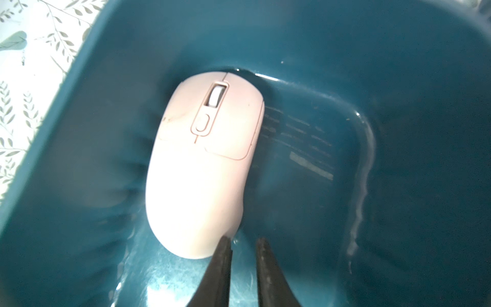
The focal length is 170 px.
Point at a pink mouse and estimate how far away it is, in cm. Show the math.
Position in the image: (202, 164)
Edges: (152, 153), (247, 174)
Apparent span = √((247 - 152)² + (174 - 153)²) = 97 px
Actual span ≈ 5.4 cm
Depth = focal length · actual span / apparent span = 170 · 5.4 / 97 = 9.5 cm
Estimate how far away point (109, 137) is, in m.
0.083
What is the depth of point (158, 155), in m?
0.092
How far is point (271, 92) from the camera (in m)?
0.130
